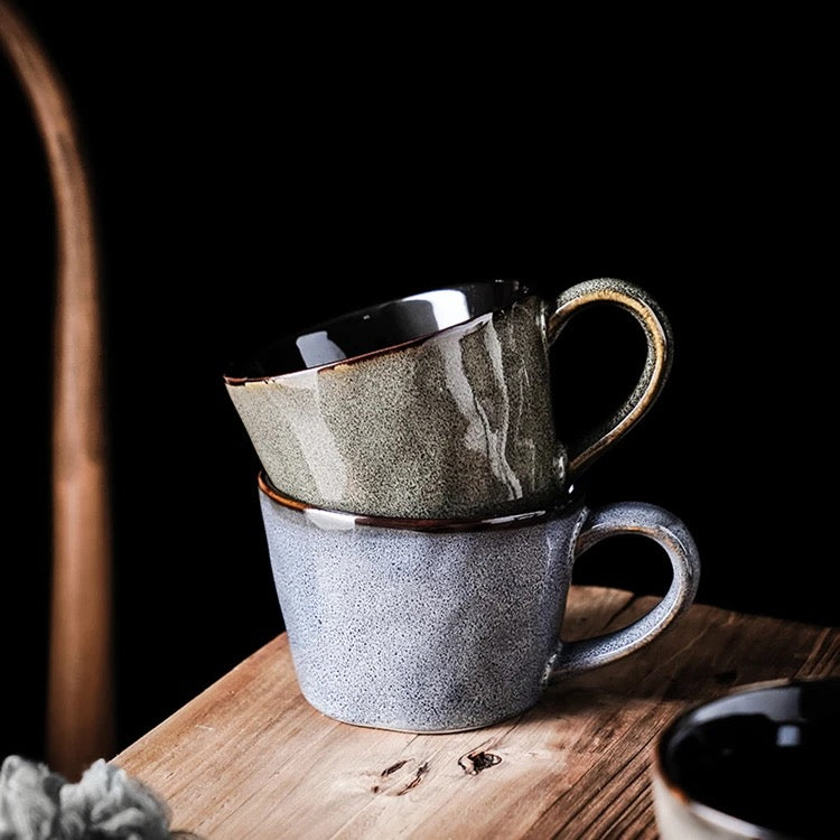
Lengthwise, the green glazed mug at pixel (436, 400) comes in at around 5 in.
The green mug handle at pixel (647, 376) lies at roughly 24 in from the camera.
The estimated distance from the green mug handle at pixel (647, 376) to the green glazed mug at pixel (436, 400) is 3 in.
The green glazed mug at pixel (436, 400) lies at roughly 23 in from the camera.
